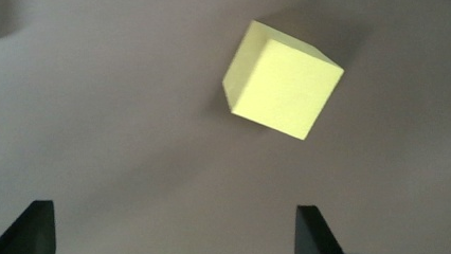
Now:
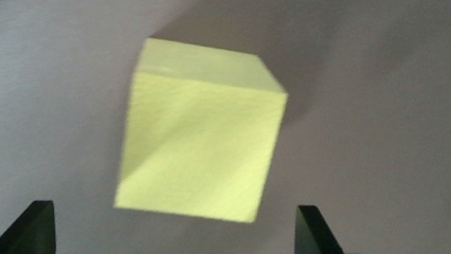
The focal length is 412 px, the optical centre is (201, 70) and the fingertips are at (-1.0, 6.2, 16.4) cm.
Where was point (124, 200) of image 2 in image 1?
[237, 110]
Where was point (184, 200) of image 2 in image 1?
[270, 118]
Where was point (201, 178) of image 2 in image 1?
[283, 108]
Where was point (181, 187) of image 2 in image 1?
[270, 111]
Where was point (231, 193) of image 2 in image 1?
[296, 120]
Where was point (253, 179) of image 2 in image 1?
[311, 114]
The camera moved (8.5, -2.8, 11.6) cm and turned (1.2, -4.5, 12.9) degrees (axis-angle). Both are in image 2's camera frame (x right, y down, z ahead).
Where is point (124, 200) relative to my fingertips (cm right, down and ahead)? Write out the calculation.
In image 1: (237, 110)
Lens distortion: small
With the camera's turn undone = (237, 110) rotated by (-1.2, 4.5, -12.9) degrees = (279, 106)
Disparity in x = 279 − 124 = 155 px
Pixels from centre = 279 − 201 = 78 px
Depth = (focal length × move right − pixels from centre × move ahead) ÷ disparity = (412 × 8.5 − 78 × 11.6) ÷ 155 = (3502 − 904.8) ÷ 155 = 2597.2 ÷ 155 = 16.8 cm
Right of the camera = (x − centre x) × depth ÷ focal length = (124 − 201) × 16.8 ÷ 412 = -3.1 cm
Down from the camera = (y − centre y) × depth ÷ focal length = (200 − 70) × 16.8 ÷ 412 = 5.3 cm
Offset = (right, down, depth) − fingertips = (-3.1, 5.3, 16.8) − (-1.0, 6.2, 16.4) = (-2.1, -0.9, 0.4) cm
Would closing now pinch that exact spot? maybe
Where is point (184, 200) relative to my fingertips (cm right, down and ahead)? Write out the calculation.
In image 1: (270, 118)
Lens distortion: small
With the camera's turn undone = (270, 118) rotated by (-1.2, 4.5, -12.9) degrees = (314, 107)
Disparity in x = 314 − 184 = 130 px
Pixels from centre = 314 − 201 = 113 px
Depth = (focal length × move right − pixels from centre × move ahead) ÷ disparity = (412 × 8.5 − 113 × 11.6) ÷ 130 = (3502 − 1310.8) ÷ 130 = 2191.2 ÷ 130 = 16.9 cm
Right of the camera = (x − centre x) × depth ÷ focal length = (184 − 201) × 16.9 ÷ 412 = -0.7 cm
Down from the camera = (y − centre y) × depth ÷ focal length = (200 − 70) × 16.9 ÷ 412 = 5.3 cm
Offset = (right, down, depth) − fingertips = (-0.7, 5.3, 16.9) − (-1.0, 6.2, 16.4) = (0.3, -0.9, 0.5) cm
Would closing now pinch that exact spot? yes
